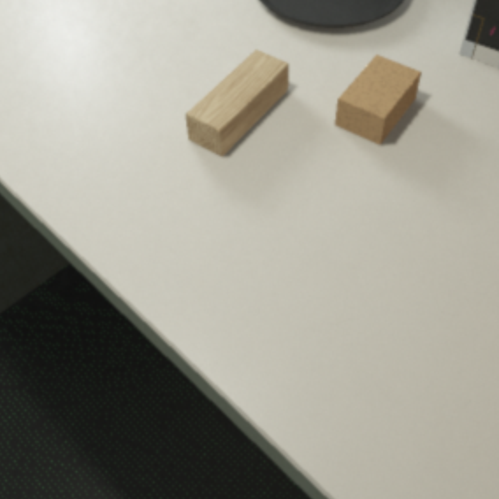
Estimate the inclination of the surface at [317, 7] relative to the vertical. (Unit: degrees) 90
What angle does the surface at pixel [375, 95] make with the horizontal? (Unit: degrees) 0
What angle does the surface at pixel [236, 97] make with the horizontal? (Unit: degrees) 1
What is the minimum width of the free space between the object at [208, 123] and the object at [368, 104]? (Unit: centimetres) 5.8
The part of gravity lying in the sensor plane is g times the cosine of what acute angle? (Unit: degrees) 55
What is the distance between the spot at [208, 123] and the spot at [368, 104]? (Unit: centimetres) 13.2
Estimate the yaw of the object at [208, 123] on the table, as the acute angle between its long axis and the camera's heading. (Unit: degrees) 36
